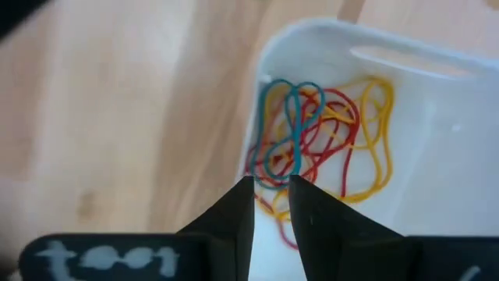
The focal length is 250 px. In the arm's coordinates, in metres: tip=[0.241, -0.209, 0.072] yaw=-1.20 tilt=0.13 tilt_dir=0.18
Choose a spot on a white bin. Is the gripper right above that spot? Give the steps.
White bin: at (437, 199)
Spot straight below the gripper: (263, 146)
Offset right in the image: about 0.135 m
Offset up in the image: about -0.043 m
Image right, in the arm's axes = (cos(yaw), sin(yaw)) = (cos(-1.20), sin(-1.20)) = (0.362, -0.932)
Image up, in the arm's axes = (-sin(yaw), cos(yaw)) = (0.932, 0.362)
Move = offset right * image right + offset up * image up = 0.135 * (0.362, -0.932) + (-0.043) * (0.932, 0.362) = (0.009, -0.141) m
Goal = tip + move = (0.241, -0.209) + (0.009, -0.141) = (0.250, -0.350) m
Length of the move = sqrt(0.009^2 + (-0.141)^2) = 0.141 m
Lined up (within 0.02 m)? 0.141 >= 0.02, so no
